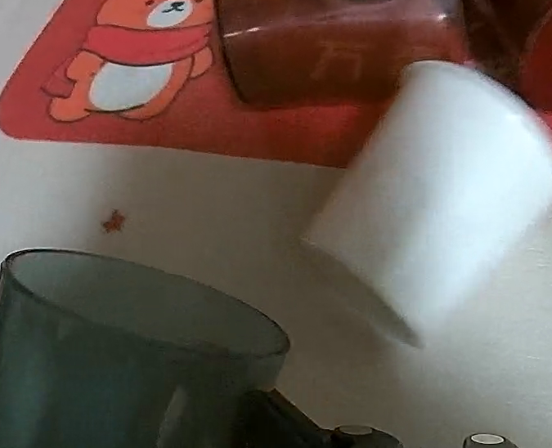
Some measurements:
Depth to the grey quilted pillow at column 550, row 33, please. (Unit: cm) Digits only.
Not in this picture
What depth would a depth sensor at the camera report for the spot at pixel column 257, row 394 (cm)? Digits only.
11.5
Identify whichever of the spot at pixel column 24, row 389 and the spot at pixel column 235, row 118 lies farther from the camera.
spot at pixel column 235, row 118
